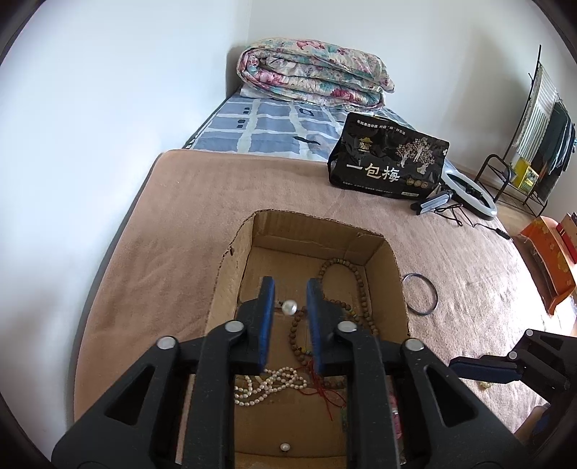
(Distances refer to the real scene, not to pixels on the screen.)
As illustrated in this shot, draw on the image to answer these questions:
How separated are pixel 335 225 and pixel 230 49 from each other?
0.953 meters

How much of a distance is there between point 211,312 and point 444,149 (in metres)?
0.481

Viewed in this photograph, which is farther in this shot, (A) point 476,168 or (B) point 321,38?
(A) point 476,168

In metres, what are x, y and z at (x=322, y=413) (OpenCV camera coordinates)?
(0.031, 0.174, 0.153)

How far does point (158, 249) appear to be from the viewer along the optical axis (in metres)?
0.258

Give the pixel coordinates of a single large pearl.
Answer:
(289, 307)

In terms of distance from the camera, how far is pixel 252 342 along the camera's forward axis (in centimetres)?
7.0

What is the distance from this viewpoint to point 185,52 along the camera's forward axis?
361 mm

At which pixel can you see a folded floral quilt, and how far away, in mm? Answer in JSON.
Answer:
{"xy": [314, 74], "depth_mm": 820}

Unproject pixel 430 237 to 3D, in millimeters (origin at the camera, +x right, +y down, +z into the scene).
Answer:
(270, 19, 365)

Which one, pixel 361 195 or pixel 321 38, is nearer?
pixel 361 195

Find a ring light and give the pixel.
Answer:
(469, 195)

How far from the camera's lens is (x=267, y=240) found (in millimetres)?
273

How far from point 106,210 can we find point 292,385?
32.2 cm

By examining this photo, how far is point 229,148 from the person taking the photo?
19.54 inches

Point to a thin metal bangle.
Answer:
(420, 294)

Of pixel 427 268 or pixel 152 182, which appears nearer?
pixel 427 268

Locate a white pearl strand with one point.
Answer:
[267, 388]

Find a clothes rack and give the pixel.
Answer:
(534, 144)

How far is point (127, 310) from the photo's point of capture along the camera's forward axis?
0.190 meters

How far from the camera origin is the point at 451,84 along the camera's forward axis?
1114mm

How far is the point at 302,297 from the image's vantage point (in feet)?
0.795
